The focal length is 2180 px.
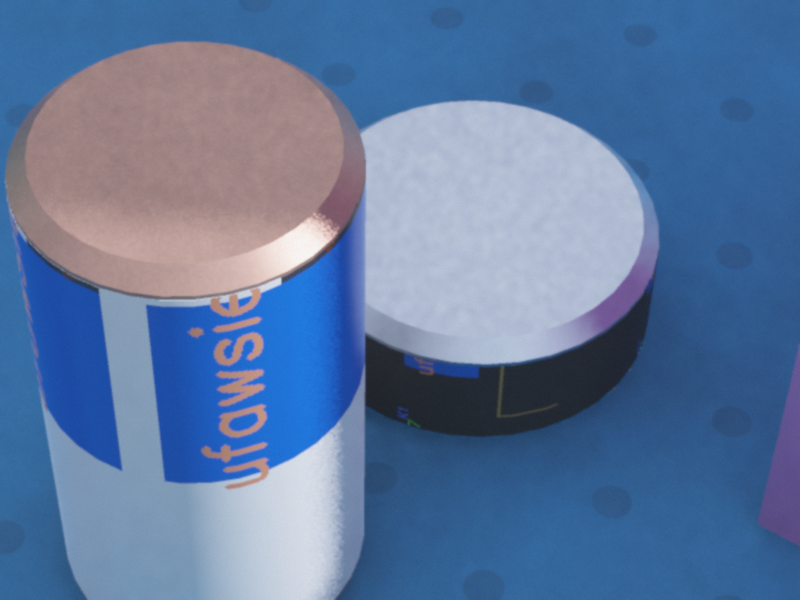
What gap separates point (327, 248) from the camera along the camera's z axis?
38.8cm

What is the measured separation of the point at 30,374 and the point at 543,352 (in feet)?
0.410

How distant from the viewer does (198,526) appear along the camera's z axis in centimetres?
42.9

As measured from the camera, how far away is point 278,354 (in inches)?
15.65

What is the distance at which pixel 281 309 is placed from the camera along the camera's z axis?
0.389m

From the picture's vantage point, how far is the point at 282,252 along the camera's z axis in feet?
1.255

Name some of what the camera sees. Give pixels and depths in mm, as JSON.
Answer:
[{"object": "can", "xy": [500, 269], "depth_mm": 497}]

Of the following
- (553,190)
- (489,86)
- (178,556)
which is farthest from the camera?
(489,86)

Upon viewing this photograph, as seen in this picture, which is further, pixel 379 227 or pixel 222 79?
pixel 379 227

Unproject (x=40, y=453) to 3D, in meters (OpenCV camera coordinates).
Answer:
(-0.083, 0.035, 0.504)

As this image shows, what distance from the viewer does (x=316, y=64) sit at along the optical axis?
0.594 meters

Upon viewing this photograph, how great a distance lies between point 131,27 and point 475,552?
19.8cm

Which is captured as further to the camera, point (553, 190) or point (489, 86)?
point (489, 86)

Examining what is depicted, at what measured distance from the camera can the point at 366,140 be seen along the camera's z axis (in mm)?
524

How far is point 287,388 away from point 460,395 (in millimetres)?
92

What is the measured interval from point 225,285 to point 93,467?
6.5cm

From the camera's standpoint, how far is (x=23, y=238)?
0.390 meters

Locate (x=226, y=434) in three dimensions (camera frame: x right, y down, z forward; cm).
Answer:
(-3.3, 2.5, 40.8)
